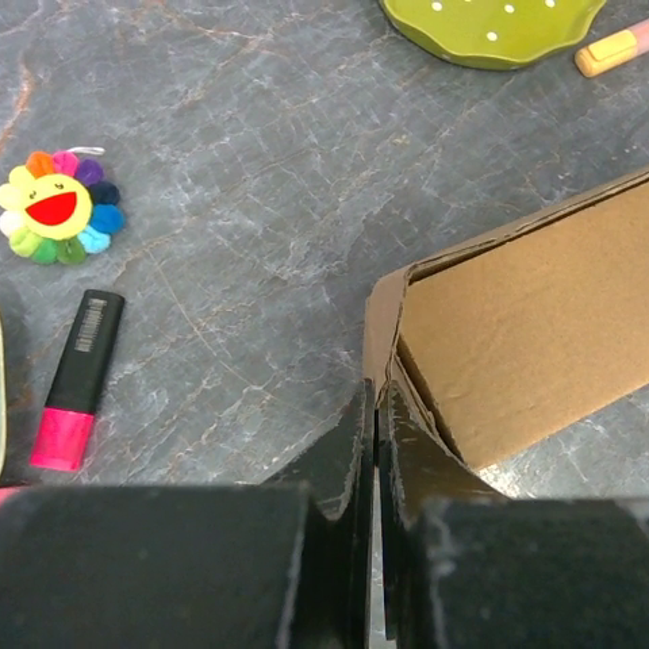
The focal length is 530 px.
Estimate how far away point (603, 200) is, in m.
0.18
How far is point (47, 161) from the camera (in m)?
0.32
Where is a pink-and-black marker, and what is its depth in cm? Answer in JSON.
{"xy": [75, 383], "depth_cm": 30.2}
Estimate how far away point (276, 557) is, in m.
0.03
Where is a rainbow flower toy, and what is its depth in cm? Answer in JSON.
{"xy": [60, 206], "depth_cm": 32.0}
